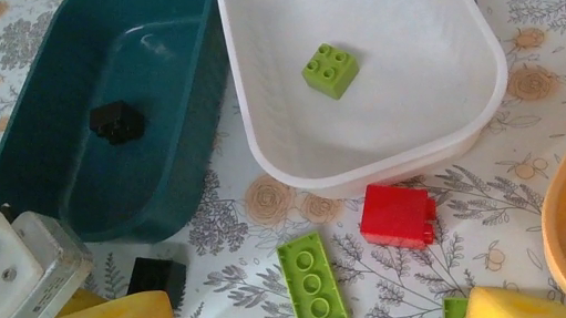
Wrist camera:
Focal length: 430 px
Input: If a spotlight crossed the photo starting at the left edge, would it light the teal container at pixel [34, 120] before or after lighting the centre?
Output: before
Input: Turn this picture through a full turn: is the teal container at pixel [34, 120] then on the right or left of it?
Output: left
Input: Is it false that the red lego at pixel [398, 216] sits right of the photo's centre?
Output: no
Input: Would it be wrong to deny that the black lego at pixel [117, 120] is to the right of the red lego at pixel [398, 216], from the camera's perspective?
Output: no
